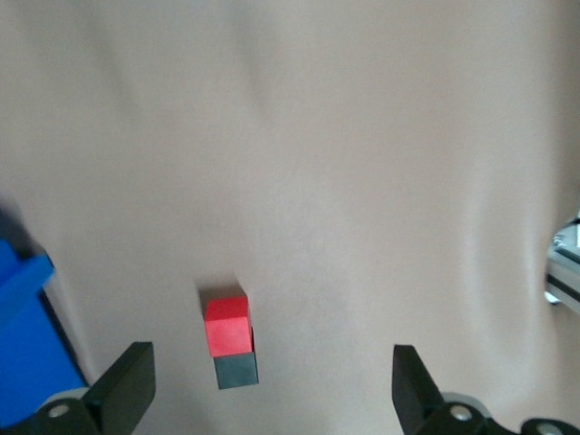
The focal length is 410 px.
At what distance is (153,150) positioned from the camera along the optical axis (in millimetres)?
305

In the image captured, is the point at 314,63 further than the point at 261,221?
No

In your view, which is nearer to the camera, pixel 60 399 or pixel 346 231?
pixel 60 399

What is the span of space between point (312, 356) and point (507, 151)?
0.26 meters

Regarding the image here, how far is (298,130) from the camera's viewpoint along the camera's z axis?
12.23 inches

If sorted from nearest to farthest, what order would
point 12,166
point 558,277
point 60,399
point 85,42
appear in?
point 60,399, point 85,42, point 12,166, point 558,277

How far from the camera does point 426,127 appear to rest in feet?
1.06

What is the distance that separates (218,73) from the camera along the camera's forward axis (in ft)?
0.95

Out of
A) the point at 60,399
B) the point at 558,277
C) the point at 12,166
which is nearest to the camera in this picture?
the point at 60,399

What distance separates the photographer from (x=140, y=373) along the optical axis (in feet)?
0.46

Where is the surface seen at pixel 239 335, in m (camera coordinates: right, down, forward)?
(-0.042, 0.098, 0.338)

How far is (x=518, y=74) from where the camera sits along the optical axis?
0.32 m

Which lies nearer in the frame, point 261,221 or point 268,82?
point 268,82

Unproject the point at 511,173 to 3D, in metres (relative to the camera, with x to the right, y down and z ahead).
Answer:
(0.193, -0.039, 0.346)

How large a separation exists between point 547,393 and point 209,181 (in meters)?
0.43

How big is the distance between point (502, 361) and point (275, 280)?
0.853 ft

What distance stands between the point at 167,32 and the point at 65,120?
3.83 inches

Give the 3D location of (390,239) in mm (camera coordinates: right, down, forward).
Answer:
(88, 20, 355)

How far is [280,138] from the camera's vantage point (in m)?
0.31

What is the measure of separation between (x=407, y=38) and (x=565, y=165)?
7.35 inches

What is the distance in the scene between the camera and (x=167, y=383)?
0.38m

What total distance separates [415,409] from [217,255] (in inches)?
9.56

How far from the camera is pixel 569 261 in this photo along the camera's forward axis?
0.37m
